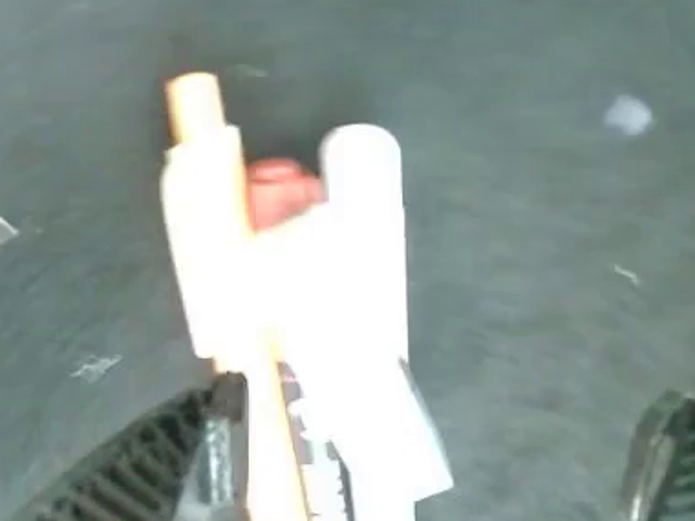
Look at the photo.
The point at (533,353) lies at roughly 186 millimetres from the camera.
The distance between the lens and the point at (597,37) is 163 millimetres.
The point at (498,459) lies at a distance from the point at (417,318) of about 43 millimetres.
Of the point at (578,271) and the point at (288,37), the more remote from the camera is the point at (578,271).
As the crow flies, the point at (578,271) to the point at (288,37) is 79 millimetres.
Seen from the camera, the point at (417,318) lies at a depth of 181 millimetres.
